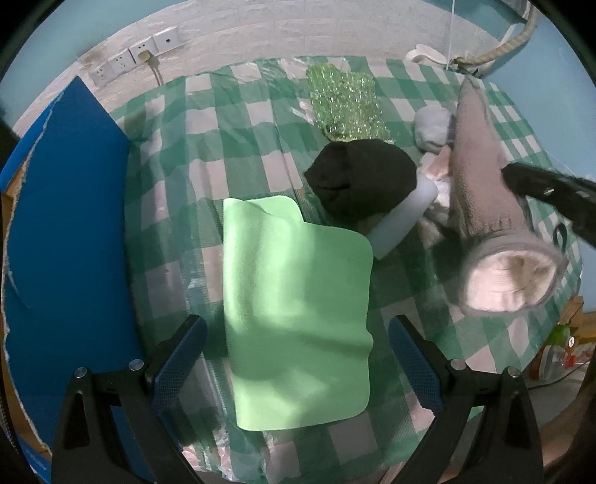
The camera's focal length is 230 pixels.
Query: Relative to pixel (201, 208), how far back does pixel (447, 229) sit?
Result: About 2.6 centimetres
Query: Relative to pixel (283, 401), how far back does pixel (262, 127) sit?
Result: About 5.7 centimetres
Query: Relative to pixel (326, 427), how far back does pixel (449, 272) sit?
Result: About 4.3 centimetres
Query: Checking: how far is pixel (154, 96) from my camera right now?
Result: About 18.4 centimetres
